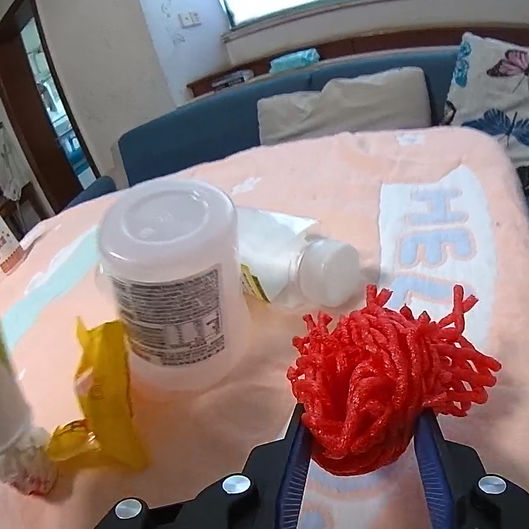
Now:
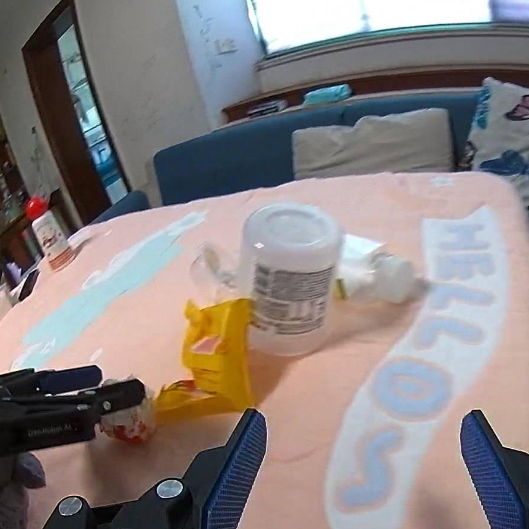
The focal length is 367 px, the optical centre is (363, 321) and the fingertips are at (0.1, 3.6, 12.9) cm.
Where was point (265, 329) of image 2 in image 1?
[149, 359]
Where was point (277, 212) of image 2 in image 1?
[145, 199]
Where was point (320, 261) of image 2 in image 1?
[194, 265]
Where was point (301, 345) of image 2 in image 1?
[200, 376]
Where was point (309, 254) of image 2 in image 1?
[177, 257]
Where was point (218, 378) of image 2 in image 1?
[95, 428]
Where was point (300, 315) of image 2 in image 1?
[185, 340]
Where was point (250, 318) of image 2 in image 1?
[128, 346]
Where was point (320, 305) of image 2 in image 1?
[212, 323]
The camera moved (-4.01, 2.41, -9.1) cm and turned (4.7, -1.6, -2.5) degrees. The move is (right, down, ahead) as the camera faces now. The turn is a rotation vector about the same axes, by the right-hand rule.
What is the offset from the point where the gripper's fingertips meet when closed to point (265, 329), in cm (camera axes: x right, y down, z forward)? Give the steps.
Match in image 1: (149, 359)
Lens distortion: too large to triangulate
Estimated depth ~ 26.7 cm
Right of the camera ~ -7.3 cm
Down from the camera ~ 0.6 cm
Offset = (right, down, depth) - fingertips = (-7.3, 0.6, 26.7) - (0.1, 3.6, 12.9) = (-7.4, -3.0, 13.8) cm
Would closing now pinch that exact spot? no
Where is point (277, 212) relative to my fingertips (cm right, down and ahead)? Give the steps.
Match in image 1: (145, 199)
Lens distortion: too large to triangulate
Estimated depth ~ 25.6 cm
Right of the camera ~ -6.3 cm
Down from the camera ~ -8.0 cm
Offset = (right, down, depth) - fingertips = (-6.3, -8.0, 25.6) - (0.1, 3.6, 12.9) = (-6.4, -11.6, 12.7) cm
Would closing now pinch that exact spot? no
